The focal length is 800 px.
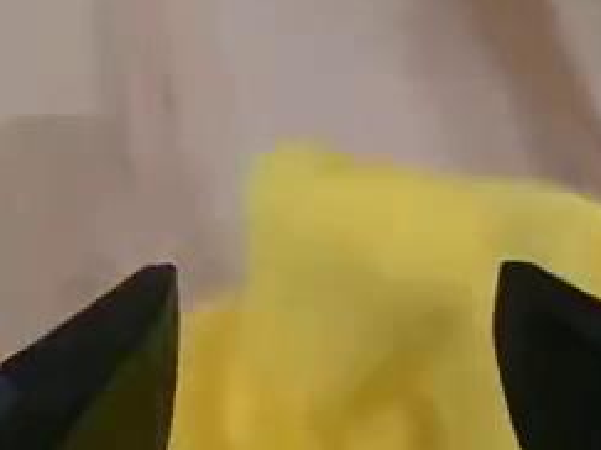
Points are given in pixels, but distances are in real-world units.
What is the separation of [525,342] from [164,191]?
0.139m

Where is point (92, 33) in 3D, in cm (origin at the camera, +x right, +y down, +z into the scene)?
(-6.5, -6.0, 24.3)

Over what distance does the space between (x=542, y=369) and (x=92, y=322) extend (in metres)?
0.050

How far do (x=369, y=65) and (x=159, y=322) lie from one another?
0.166 metres

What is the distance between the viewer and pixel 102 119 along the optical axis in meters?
0.229

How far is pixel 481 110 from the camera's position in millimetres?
229

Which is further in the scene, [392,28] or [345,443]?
[392,28]

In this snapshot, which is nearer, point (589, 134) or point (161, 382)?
point (161, 382)

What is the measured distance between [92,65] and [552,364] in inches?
7.25

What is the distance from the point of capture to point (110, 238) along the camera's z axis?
8.38 inches

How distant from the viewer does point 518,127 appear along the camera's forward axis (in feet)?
0.742

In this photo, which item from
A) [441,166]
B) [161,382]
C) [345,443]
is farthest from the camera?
[441,166]

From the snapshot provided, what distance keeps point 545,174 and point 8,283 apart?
0.146 metres

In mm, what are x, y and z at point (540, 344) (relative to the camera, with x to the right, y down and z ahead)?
(27, 13, 93)

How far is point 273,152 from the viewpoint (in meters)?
0.204

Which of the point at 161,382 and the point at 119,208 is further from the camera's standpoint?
the point at 119,208

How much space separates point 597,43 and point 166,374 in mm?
194

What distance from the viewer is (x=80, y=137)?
227 millimetres

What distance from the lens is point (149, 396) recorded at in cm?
8.4

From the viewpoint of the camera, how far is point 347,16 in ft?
0.801

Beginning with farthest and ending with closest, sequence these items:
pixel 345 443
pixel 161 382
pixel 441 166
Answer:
pixel 441 166
pixel 345 443
pixel 161 382

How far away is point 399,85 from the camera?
0.233m

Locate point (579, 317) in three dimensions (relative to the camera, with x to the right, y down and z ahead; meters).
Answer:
(0.030, 0.010, 0.088)
